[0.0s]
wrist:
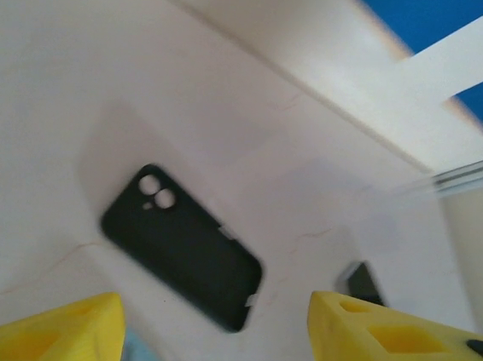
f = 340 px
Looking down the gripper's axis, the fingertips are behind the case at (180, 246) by 156 millimetres.
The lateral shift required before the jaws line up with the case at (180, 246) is 27 millimetres to the left.
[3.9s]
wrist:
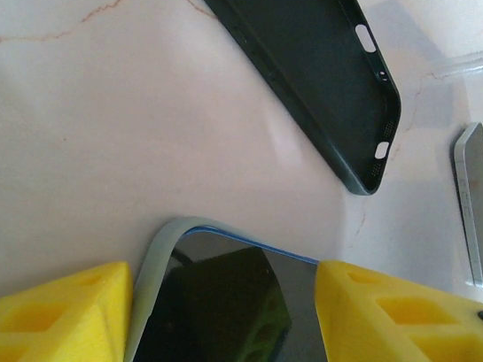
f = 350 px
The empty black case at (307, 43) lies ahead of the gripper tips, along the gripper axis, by 93 millimetres.
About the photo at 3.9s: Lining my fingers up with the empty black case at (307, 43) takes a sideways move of 38 millimetres to the right.
